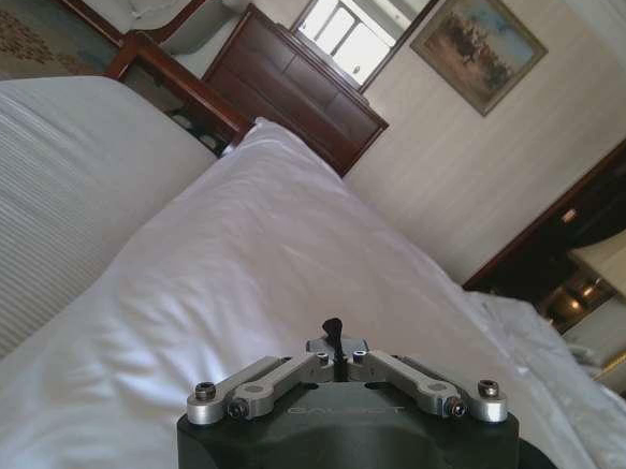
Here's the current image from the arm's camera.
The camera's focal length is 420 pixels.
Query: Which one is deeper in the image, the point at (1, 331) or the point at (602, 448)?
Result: The point at (602, 448)
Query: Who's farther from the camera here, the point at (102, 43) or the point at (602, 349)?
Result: The point at (102, 43)
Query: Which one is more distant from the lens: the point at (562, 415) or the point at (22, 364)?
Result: The point at (562, 415)
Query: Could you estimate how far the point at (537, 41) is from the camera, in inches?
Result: About 121.0 inches
